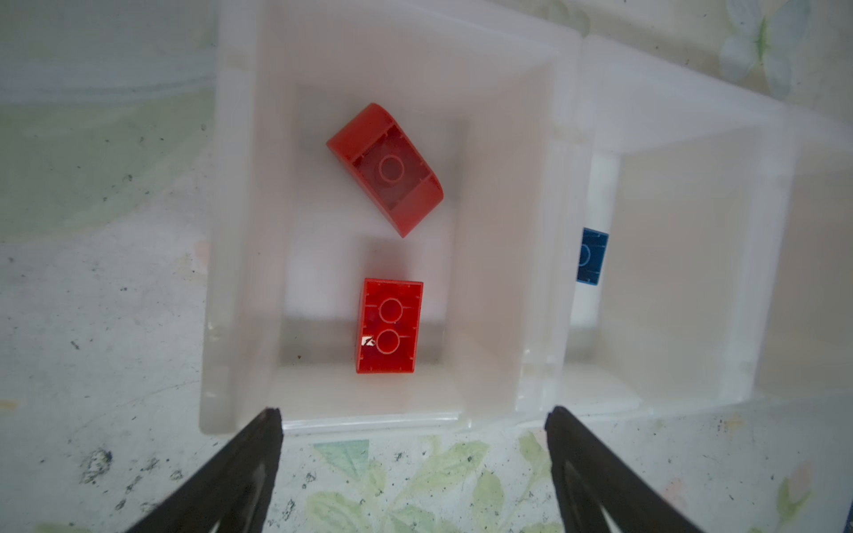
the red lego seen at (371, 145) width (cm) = 3
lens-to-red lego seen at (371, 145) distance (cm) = 15
